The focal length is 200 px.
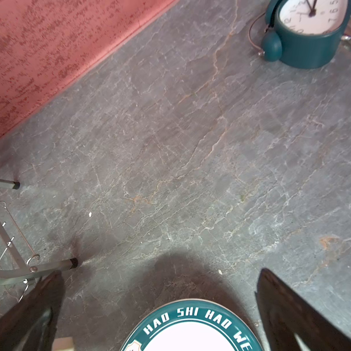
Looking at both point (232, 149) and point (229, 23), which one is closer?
point (232, 149)

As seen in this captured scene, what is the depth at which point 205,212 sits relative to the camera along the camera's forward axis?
0.964 feet

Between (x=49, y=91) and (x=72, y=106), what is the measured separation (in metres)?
0.091

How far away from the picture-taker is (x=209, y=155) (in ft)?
1.009

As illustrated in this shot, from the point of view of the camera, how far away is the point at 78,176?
1.218 feet

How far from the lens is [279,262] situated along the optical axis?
0.849 ft

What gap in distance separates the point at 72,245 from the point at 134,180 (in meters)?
0.161

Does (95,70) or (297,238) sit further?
(95,70)

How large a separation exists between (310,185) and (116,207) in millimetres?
282

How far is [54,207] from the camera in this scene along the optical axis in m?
0.374

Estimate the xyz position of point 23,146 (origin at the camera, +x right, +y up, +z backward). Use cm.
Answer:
(-35.9, 6.4, -43.4)

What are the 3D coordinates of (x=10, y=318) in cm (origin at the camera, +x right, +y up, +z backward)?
(-5.7, -4.6, -6.4)

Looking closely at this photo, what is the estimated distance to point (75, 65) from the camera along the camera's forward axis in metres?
0.422

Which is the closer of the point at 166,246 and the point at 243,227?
the point at 243,227

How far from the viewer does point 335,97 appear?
0.903 ft

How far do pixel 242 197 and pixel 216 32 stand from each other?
0.265m

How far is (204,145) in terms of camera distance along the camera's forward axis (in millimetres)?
313
